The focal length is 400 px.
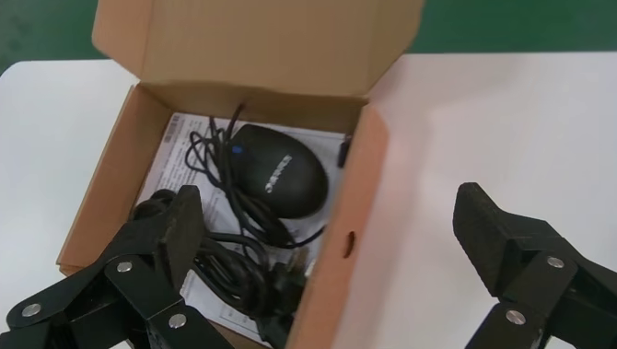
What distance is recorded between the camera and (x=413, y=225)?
0.907 feet

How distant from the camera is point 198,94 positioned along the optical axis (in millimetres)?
350

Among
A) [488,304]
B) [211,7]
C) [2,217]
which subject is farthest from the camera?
[2,217]

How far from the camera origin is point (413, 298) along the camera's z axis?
26.3 cm

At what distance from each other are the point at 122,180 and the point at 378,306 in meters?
0.256

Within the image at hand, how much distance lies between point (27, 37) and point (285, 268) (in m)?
2.697

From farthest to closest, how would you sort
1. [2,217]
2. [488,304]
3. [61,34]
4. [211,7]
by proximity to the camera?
[61,34], [2,217], [211,7], [488,304]

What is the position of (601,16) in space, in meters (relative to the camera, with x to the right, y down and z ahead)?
(0.737, -0.398, 1.004)

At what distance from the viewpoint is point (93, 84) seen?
1.597 feet

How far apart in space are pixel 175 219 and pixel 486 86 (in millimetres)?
242

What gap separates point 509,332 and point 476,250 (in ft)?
0.188

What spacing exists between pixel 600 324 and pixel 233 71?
0.282 meters

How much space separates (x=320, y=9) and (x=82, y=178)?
1.087 ft

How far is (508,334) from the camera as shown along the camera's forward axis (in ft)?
0.248

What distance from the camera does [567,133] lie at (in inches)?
9.89

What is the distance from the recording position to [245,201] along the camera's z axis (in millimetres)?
294

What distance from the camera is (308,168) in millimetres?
288

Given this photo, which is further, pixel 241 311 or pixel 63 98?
pixel 63 98

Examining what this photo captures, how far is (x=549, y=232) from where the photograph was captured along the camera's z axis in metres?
0.114

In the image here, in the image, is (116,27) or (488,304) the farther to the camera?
(116,27)

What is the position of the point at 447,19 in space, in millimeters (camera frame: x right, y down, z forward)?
(410, -458, 1185)

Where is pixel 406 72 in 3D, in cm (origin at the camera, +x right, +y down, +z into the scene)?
(7.6, -7.9, 31.1)

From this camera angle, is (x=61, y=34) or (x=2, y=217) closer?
(x=2, y=217)
